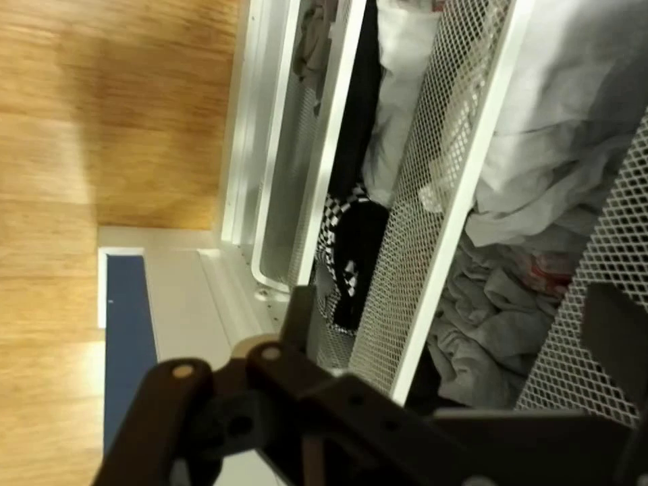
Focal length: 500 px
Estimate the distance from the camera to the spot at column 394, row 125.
18.0 inches
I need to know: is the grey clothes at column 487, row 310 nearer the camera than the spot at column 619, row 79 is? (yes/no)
No
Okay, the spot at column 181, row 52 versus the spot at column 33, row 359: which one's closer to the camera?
The spot at column 181, row 52
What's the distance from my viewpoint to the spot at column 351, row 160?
19.7 inches
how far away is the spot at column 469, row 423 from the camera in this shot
3.6 inches
